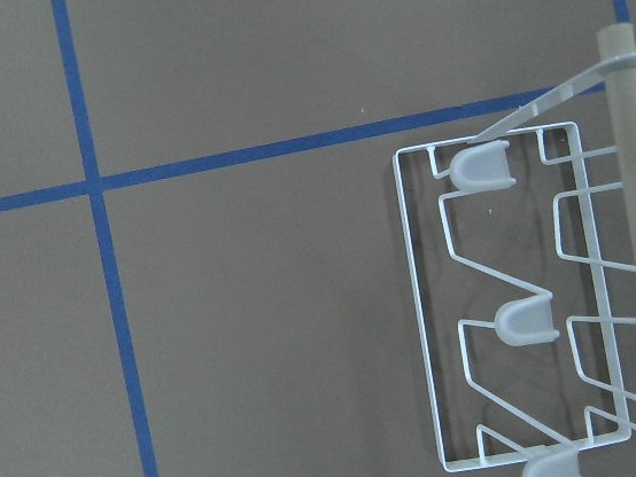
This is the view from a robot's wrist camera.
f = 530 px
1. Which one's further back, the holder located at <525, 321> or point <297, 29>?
Point <297, 29>.
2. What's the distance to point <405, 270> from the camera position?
About 38.6 centimetres.
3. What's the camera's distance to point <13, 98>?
About 38.4 centimetres.
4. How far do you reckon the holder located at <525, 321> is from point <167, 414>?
About 26.6 centimetres.
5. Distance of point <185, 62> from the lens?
About 38.6 centimetres.
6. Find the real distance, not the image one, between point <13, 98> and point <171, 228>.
About 14.9 centimetres.
